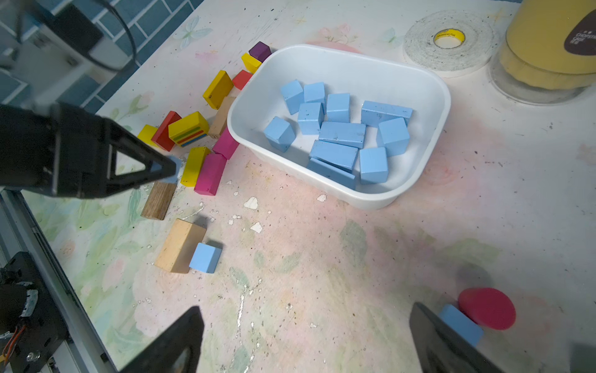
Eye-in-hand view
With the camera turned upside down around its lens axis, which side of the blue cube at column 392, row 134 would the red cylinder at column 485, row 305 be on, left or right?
left
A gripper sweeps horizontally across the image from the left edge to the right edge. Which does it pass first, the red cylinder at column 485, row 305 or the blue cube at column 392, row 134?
the blue cube
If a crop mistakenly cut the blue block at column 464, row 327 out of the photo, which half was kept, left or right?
left
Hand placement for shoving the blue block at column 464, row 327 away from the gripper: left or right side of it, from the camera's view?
left
